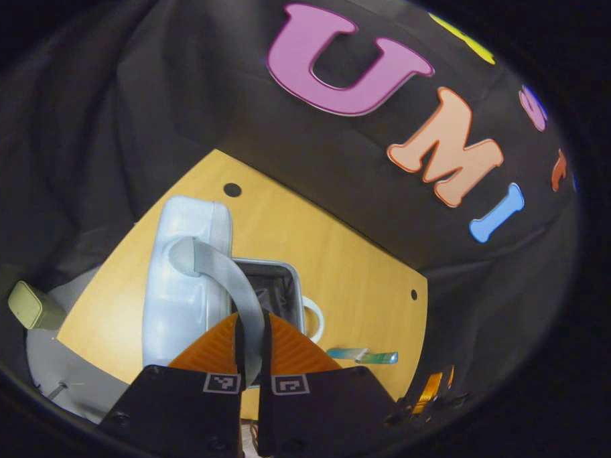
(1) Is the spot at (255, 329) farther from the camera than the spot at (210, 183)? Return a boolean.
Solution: False
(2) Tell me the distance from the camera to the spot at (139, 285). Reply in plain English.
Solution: From the viewpoint of this photo, the spot at (139, 285) is 30.4cm away.
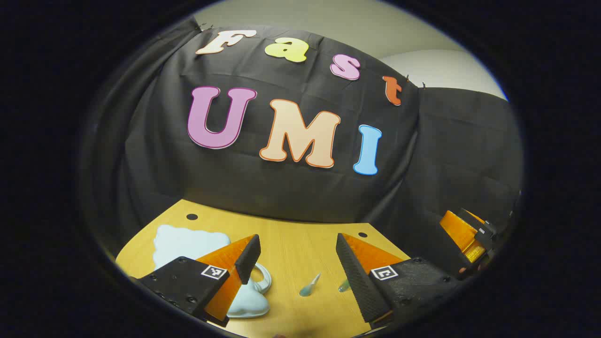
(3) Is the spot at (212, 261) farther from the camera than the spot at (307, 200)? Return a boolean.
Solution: False
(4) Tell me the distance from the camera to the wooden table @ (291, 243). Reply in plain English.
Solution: From the viewpoint of this photo, the wooden table @ (291, 243) is 50.7cm away.
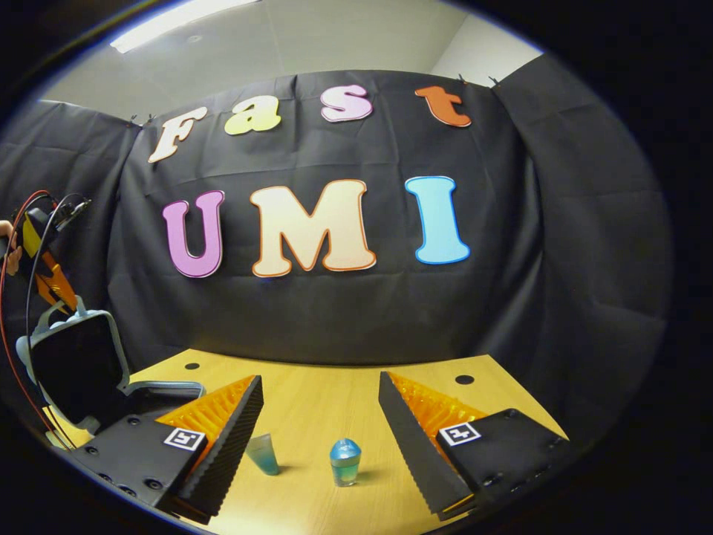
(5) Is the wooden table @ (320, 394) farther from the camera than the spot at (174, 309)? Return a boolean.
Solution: False
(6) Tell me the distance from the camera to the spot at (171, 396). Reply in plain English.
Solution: From the viewpoint of this photo, the spot at (171, 396) is 35.8cm away.
